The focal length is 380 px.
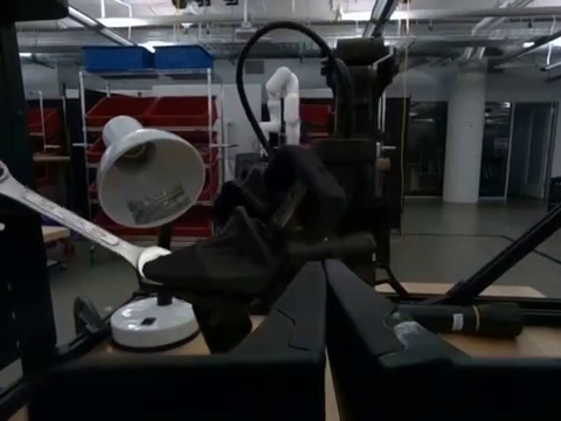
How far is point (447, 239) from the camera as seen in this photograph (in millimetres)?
4026

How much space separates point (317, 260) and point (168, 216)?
0.29m

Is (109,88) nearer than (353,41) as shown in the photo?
No

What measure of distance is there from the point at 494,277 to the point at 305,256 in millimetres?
430

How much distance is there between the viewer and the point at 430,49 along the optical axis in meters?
4.86

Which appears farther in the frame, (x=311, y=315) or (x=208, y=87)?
(x=208, y=87)

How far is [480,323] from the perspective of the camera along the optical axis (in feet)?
1.73

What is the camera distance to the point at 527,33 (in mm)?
4365

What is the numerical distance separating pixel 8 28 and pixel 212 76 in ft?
10.78

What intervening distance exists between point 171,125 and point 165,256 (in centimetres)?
348.4

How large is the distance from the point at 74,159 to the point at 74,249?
0.87 metres

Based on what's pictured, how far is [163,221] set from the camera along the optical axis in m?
0.51

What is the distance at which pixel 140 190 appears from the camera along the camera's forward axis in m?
0.51

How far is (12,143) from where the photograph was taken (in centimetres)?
40.9

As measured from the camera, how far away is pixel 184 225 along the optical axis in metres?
3.49

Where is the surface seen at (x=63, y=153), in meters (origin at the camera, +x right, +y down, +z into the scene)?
(-2.136, -0.558, 3.762)

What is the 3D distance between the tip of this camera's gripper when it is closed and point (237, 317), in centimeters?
18.3

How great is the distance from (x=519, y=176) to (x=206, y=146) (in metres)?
4.34

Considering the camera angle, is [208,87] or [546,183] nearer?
[208,87]

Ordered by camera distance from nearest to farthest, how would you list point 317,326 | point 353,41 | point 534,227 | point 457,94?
point 317,326, point 353,41, point 534,227, point 457,94

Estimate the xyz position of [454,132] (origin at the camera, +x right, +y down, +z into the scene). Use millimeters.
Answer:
(2355, -1053, 5054)

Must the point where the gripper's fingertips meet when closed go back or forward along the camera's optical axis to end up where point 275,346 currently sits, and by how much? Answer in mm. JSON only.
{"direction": "back", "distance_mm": 49}

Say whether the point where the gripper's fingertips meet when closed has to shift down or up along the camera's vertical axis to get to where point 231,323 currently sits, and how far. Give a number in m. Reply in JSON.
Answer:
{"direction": "down", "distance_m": 0.065}

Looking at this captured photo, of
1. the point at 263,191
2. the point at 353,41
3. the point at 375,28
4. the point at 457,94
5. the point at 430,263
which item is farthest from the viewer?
the point at 457,94

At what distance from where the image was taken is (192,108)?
3.49m

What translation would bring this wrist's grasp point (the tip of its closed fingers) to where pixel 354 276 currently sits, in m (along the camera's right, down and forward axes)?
(0.005, -0.004, -0.017)

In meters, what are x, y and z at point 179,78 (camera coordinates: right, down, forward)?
(-0.978, -1.274, 3.691)
